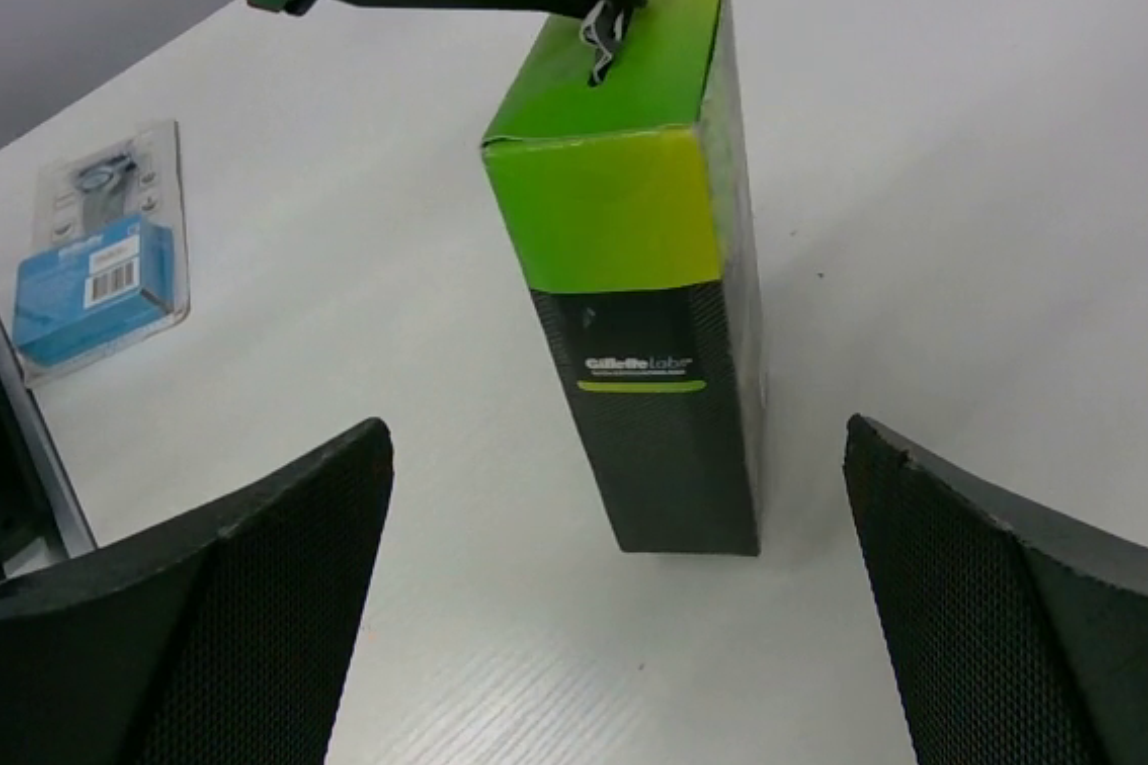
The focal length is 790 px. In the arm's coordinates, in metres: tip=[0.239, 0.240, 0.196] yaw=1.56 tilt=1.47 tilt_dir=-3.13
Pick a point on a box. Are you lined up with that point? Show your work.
Box: pixel (620, 185)
Spot straight below the gripper: (708, 662)
Offset right in the picture ≈ 0.001 m
Offset up in the picture ≈ 0.066 m
Picture right, in the arm's axes = (cos(yaw), sin(yaw)) = (cos(1.56), sin(1.56)) = (0.011, 1.000)
Picture up, in the arm's axes = (-sin(yaw), cos(yaw)) = (-1.000, 0.011)
Move = offset right × picture right + offset up × picture up = 0.001 × (0.011, 1.000) + 0.066 × (-1.000, 0.011) = (-0.066, 0.002) m
Goal = tip + move = (0.239, 0.240) + (-0.066, 0.002) = (0.173, 0.242) m
Length of the move = √((-0.066)² + 0.002²) = 0.066 m
Lined up (within 0.02 m)? 0.066 ≥ 0.02, so no
